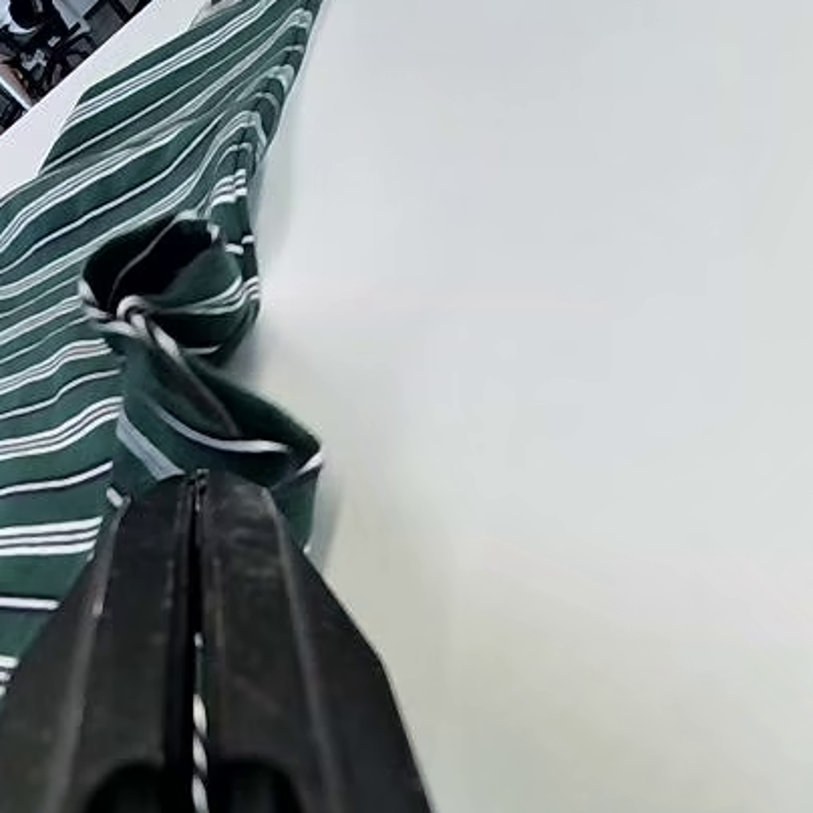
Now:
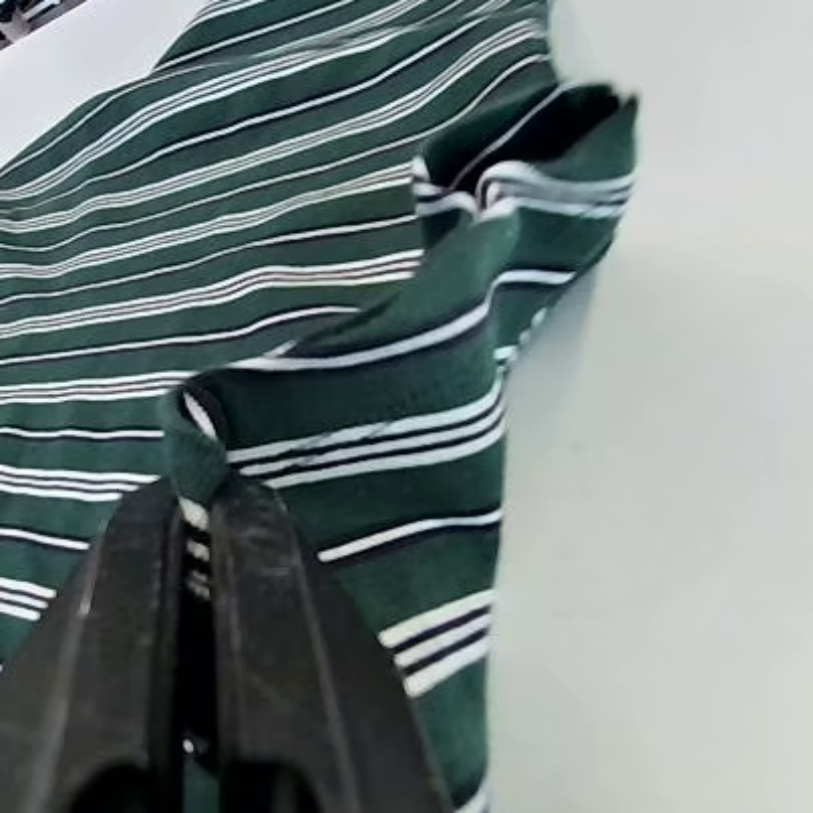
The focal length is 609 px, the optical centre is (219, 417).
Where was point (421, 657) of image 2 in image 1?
hidden
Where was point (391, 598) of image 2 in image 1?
hidden
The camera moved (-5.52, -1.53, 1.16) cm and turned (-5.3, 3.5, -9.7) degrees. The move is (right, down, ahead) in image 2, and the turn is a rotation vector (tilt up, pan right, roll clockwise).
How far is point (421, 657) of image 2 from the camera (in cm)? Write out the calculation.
Same point in image 1: hidden, so can't triangulate
Depth by eye ≈ 9.8 cm
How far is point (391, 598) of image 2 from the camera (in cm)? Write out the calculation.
Same point in image 1: hidden, so can't triangulate
Depth by eye ≈ 10.2 cm
